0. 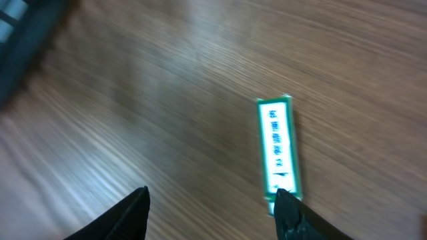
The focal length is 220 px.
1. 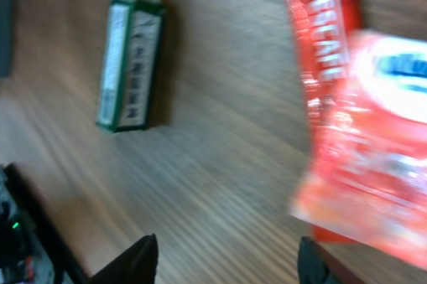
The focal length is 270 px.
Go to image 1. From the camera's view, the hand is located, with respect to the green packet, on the right.
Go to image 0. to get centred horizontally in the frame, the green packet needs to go left.
